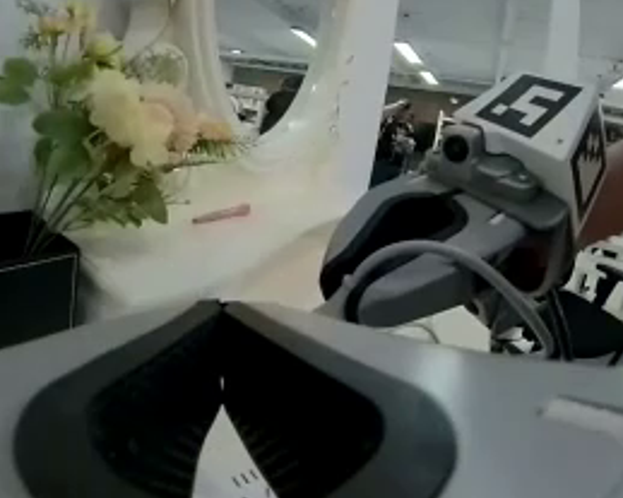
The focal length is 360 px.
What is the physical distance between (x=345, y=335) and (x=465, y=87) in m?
6.330

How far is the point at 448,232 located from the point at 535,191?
61 millimetres

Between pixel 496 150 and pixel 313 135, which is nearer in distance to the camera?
pixel 496 150

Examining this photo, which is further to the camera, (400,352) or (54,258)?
(54,258)

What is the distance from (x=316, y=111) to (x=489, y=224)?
69.6 centimetres

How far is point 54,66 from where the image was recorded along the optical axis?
0.693ft

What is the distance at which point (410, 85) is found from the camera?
5.542 metres

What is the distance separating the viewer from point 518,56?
444.6 cm

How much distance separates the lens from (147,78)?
0.327 metres

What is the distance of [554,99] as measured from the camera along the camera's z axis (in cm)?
22.0

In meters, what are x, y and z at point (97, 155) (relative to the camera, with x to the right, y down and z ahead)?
(-0.165, -0.066, 0.242)

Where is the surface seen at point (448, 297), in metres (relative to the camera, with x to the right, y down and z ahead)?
(0.071, 0.027, 0.198)

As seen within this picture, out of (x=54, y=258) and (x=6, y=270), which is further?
(x=54, y=258)

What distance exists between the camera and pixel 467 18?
4143 mm

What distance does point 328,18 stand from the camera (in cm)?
79.3

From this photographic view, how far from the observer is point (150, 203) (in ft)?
1.060

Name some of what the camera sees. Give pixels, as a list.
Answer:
- strip (236, 484)

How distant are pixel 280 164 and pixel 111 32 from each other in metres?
0.441
